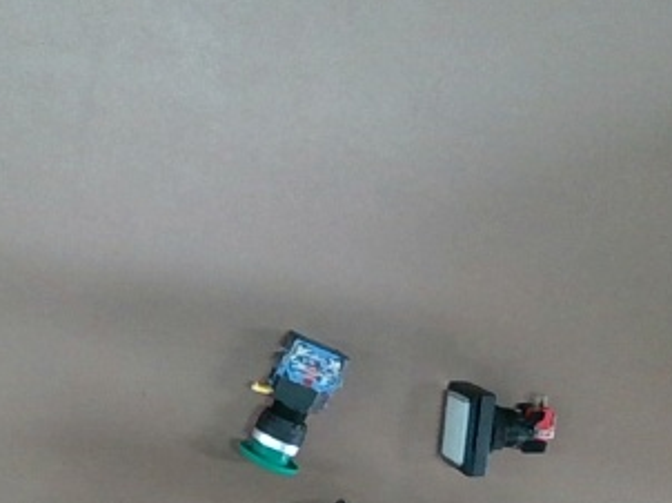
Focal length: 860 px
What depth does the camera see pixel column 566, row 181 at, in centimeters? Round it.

About 54 centimeters

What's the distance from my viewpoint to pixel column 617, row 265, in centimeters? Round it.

About 55 centimeters

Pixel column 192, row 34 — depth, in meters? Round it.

About 0.49 meters

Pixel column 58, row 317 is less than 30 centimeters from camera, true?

No

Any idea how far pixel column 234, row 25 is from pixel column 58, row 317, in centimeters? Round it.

About 19 centimeters

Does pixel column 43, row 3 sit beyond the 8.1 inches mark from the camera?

Yes

